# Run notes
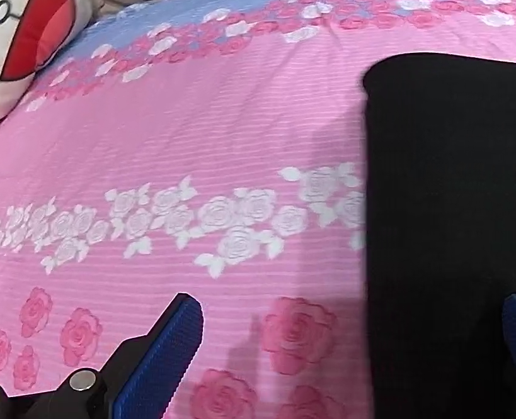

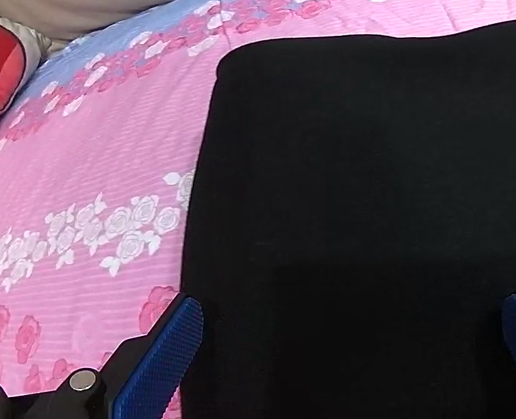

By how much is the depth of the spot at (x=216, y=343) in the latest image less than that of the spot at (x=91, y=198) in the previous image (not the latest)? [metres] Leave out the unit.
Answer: 0.173
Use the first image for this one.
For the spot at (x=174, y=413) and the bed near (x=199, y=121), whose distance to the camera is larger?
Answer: bed near (x=199, y=121)
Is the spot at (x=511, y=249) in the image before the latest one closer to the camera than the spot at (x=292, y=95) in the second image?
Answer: Yes
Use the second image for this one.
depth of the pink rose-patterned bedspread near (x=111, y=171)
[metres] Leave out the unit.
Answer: 0.333
